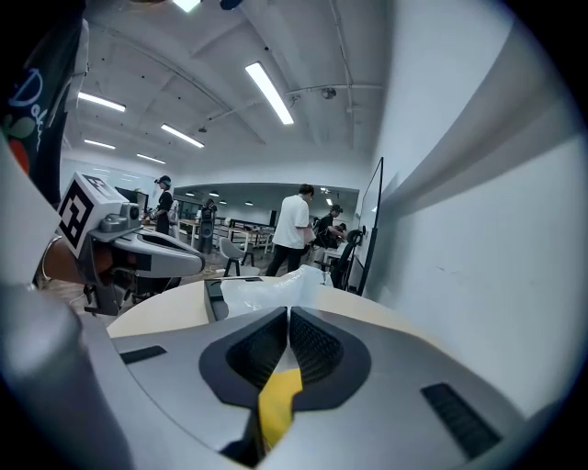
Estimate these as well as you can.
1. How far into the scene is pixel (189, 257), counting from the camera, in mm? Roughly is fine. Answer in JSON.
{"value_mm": 145}
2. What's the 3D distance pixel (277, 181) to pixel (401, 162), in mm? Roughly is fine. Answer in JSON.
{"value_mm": 2853}
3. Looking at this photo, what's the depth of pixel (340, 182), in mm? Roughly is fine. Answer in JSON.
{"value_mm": 2773}
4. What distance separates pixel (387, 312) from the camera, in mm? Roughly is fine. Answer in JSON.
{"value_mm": 507}
